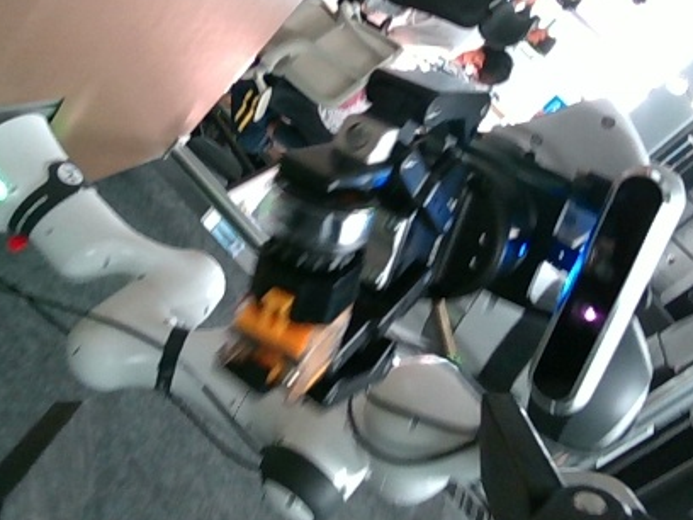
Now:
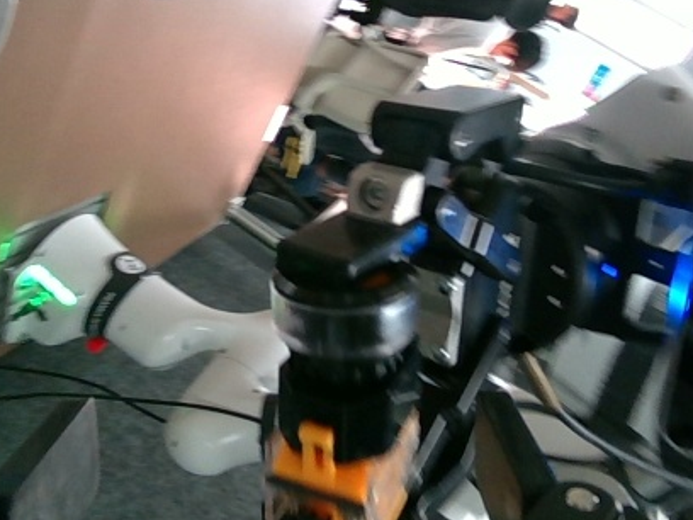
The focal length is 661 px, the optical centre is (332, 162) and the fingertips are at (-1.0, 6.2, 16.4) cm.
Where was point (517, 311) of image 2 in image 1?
[439, 263]
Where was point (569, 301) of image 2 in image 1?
[484, 266]
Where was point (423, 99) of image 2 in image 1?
[409, 75]
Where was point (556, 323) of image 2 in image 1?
[469, 282]
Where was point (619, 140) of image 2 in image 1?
[555, 148]
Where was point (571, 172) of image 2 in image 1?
[511, 164]
